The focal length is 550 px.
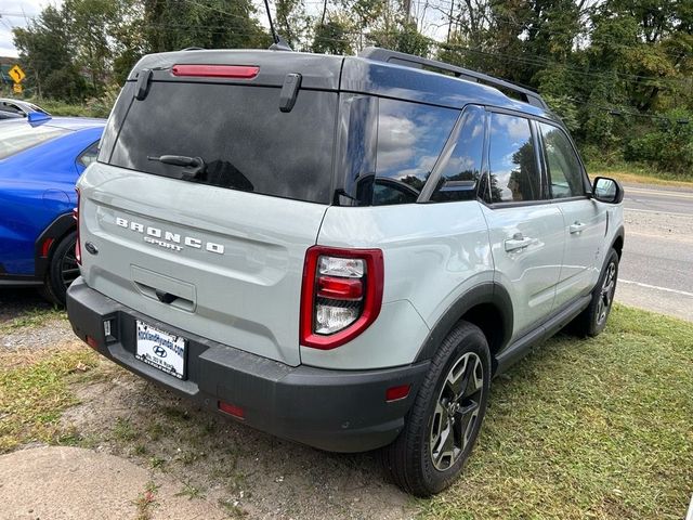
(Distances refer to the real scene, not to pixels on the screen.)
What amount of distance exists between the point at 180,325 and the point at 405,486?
124cm

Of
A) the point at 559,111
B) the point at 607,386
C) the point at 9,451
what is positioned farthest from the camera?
the point at 559,111

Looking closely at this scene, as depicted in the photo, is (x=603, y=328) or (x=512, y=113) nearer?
(x=512, y=113)

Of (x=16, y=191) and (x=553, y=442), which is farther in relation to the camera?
(x=16, y=191)

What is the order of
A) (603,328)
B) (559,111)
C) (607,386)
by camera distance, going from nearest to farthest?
(607,386) < (603,328) < (559,111)

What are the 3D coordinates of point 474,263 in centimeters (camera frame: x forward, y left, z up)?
(245, -58, -2)

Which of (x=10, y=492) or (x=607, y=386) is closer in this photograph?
(x=10, y=492)

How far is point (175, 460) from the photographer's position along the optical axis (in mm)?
2666

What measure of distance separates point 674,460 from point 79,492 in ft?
9.91

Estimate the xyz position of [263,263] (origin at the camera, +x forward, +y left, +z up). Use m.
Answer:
(2.05, 0.31, -0.01)

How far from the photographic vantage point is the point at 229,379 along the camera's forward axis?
210 cm

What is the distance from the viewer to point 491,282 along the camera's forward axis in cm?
259

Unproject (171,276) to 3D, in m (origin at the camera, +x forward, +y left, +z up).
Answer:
(2.32, 0.74, -0.07)

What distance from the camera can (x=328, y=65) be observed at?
209cm

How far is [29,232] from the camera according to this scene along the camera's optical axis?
404 centimetres

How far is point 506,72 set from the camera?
36281 millimetres

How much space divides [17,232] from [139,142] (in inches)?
78.9

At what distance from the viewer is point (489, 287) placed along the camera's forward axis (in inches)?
101

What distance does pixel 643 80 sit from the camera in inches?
1294

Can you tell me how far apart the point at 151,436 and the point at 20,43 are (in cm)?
7292

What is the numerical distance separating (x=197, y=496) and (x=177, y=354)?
66 centimetres

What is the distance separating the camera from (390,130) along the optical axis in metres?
2.16

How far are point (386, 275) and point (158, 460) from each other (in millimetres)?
1552
